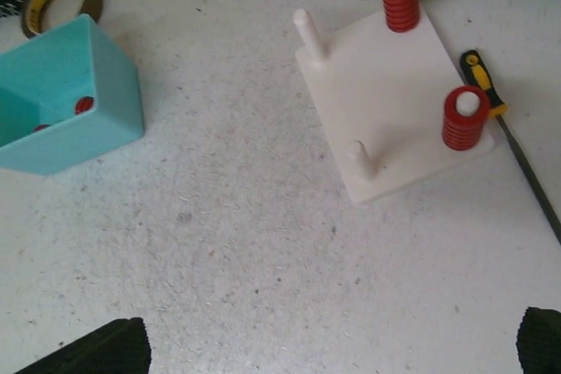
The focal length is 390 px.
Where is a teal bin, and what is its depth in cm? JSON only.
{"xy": [73, 62], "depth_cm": 40.6}
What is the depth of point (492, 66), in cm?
33.1
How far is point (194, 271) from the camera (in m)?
0.354
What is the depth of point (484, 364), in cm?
28.0
